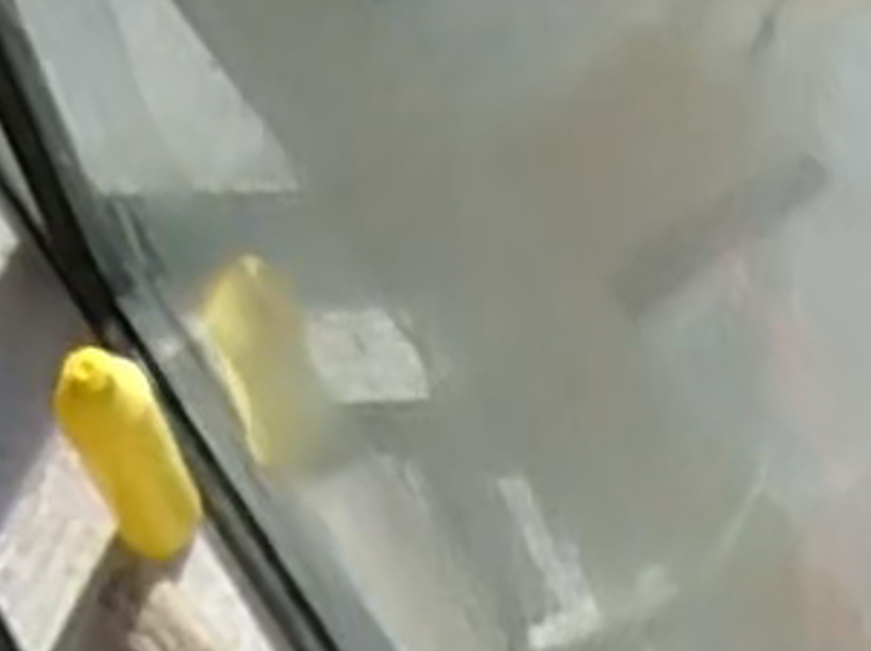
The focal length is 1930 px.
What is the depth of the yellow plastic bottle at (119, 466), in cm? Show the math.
Opposite edges: (78, 347), (181, 555)
Actual span ≈ 15.3 cm
Span in the image = sqrt((181 - 78)^2 + (555 - 347)^2) = 232 px
Distance = focal length * actual span / span in the image = 1930 * 15.3 / 232 = 127.3 cm
